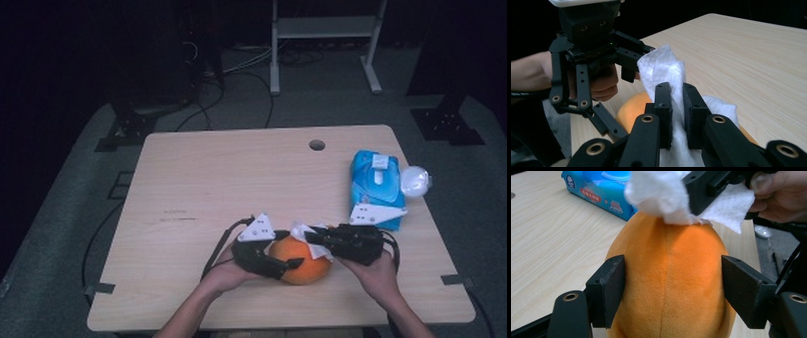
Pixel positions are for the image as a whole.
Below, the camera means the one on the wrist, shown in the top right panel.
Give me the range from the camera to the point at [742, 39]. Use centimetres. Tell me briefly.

41.9 cm from the camera.

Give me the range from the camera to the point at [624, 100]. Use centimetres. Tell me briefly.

31.5 cm from the camera.

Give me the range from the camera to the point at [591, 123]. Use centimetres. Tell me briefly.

28.2 cm from the camera.

